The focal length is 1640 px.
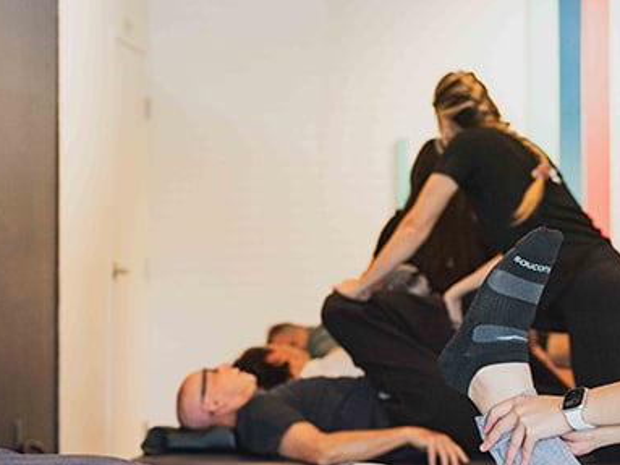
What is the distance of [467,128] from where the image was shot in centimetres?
488

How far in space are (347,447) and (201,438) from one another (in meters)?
0.48

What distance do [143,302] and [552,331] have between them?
386 cm

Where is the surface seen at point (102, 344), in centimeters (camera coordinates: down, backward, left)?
(50, -739, 92)

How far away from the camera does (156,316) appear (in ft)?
27.2

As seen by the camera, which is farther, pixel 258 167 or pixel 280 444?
pixel 258 167

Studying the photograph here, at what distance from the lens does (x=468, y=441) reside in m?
4.43

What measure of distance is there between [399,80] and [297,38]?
0.56 m

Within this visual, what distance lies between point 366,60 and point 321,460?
4206mm

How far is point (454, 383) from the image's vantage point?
2.31 metres

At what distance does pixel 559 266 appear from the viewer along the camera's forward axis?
455 centimetres

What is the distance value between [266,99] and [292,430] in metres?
4.08

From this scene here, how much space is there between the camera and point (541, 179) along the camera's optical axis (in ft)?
15.1

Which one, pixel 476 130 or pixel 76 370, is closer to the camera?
pixel 476 130

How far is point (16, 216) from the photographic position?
607 centimetres

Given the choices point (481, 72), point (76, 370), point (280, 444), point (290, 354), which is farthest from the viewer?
point (481, 72)

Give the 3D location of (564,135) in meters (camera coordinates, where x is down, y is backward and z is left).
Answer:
(-0.48, -8.03, -1.25)

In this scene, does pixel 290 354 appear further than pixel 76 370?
No

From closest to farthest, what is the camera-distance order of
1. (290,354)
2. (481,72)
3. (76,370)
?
(290,354), (76,370), (481,72)

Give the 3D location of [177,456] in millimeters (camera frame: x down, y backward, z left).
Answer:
(602, -4430, 356)

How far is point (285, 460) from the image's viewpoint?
4.33 meters

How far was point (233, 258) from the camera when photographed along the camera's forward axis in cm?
824

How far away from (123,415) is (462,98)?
11.3ft
